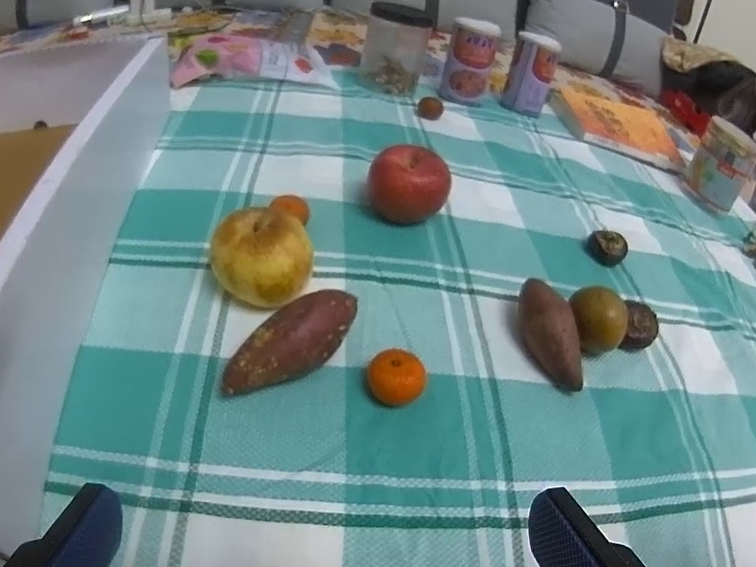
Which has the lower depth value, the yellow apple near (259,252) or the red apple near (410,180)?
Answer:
The yellow apple
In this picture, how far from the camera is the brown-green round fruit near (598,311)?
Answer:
303 mm
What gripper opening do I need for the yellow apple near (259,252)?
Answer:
63 mm
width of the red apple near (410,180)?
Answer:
67 mm
